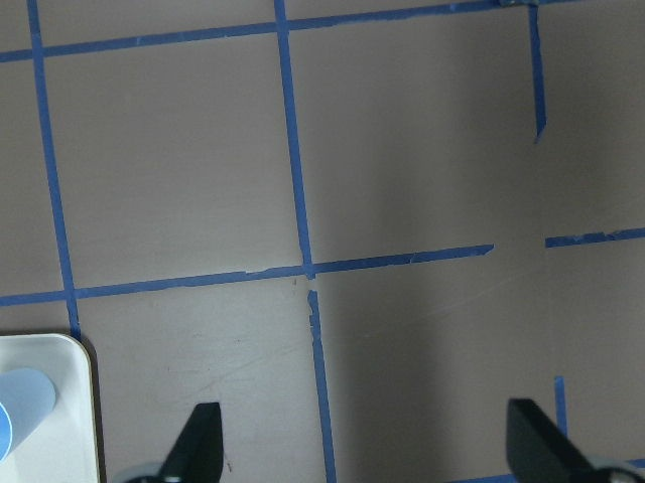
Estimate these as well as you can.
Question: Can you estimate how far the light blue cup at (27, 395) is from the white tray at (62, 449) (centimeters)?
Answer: about 8.6 cm

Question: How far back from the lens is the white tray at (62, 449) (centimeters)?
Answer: about 47.5 cm

